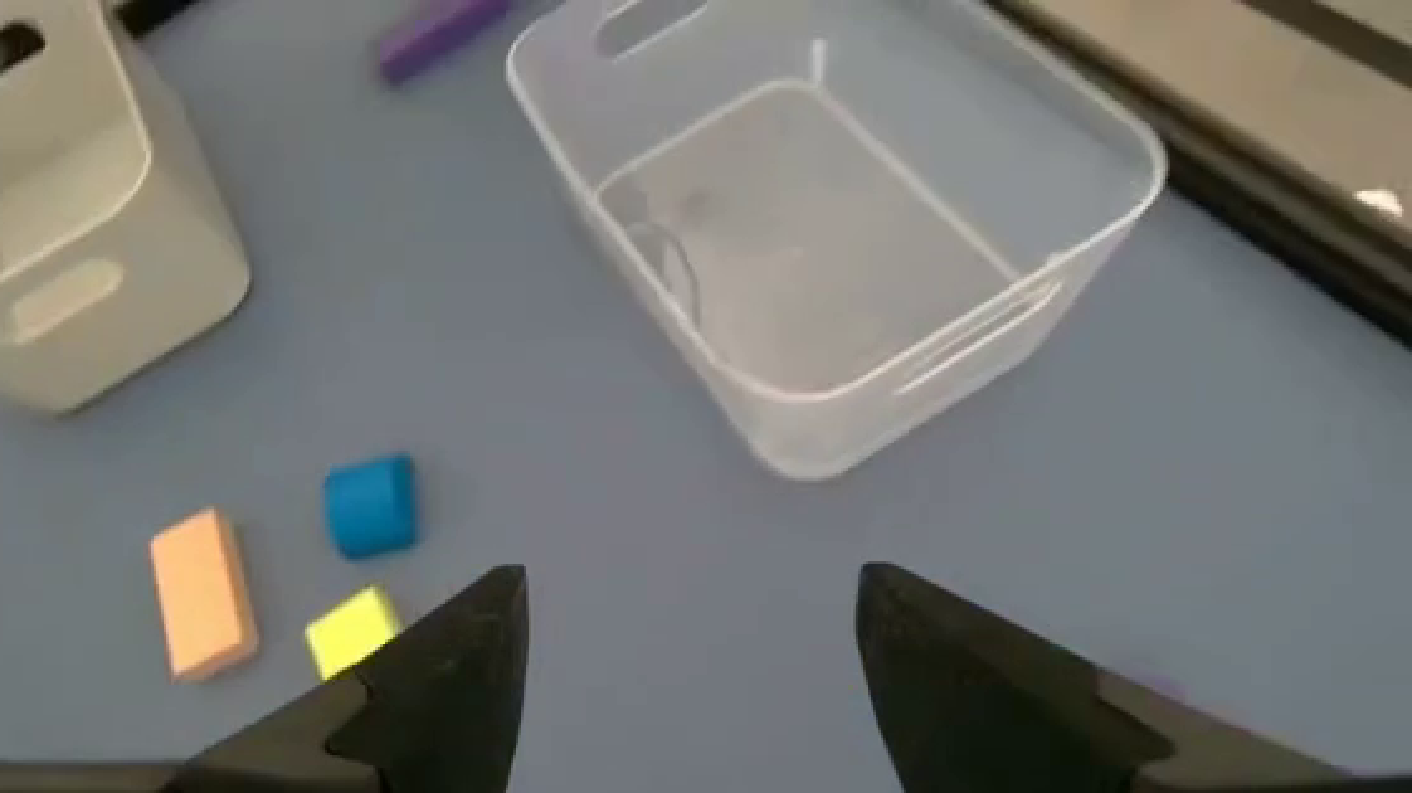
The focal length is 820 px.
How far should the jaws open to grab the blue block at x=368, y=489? roughly 33 mm
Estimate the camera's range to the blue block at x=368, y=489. roughly 308 mm
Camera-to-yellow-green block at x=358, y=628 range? roughly 296 mm
